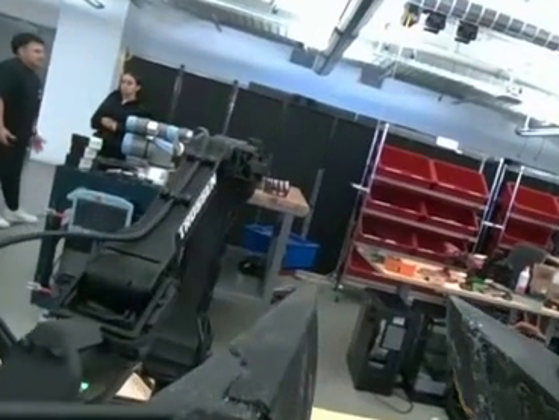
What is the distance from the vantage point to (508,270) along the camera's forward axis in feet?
10.518

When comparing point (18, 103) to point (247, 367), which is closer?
point (247, 367)

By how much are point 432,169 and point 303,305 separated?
434.2 cm

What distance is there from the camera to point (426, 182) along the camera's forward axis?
416.7cm

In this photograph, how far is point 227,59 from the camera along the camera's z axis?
4.897 meters

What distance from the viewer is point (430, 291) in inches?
111.89

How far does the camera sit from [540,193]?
4.256 meters

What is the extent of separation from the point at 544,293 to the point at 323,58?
3016 mm

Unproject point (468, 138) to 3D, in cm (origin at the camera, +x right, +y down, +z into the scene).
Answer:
(191.7, -71.9, 479.1)

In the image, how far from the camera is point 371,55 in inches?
188.46

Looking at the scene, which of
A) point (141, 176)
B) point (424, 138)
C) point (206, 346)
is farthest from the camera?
point (424, 138)

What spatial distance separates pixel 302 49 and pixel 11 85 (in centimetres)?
255.4

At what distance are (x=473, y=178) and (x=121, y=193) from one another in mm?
3007

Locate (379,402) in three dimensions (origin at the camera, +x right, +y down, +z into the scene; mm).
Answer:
(564, 1082, 2681)

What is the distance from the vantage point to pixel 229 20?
4.868m

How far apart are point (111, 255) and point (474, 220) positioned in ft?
13.821

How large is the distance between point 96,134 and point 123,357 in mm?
2607

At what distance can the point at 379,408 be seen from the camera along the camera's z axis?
262.4 centimetres

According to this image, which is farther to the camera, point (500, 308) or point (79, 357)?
point (500, 308)

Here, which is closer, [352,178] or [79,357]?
[79,357]

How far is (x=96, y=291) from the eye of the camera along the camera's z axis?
1.341 feet

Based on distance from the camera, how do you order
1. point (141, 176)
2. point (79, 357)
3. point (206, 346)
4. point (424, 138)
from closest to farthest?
point (79, 357)
point (206, 346)
point (141, 176)
point (424, 138)

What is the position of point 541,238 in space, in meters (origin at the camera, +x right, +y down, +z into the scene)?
(2.367, 0.260, 4.191)
